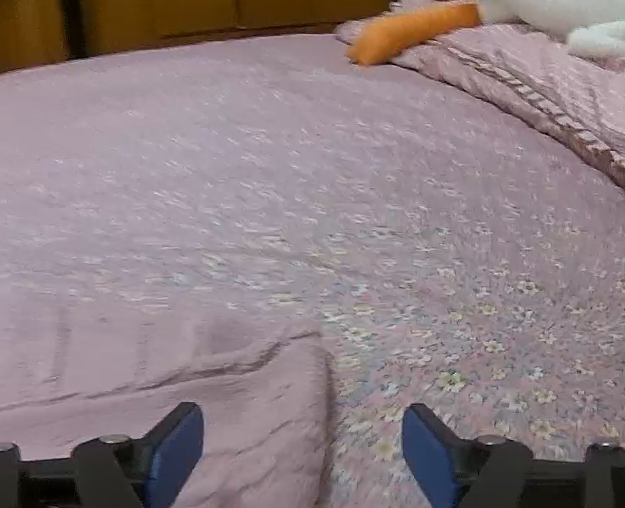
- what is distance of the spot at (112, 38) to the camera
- 232.6 centimeters.
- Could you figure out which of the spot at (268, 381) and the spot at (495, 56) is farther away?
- The spot at (495, 56).
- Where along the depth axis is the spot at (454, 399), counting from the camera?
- 20.8 centimeters.
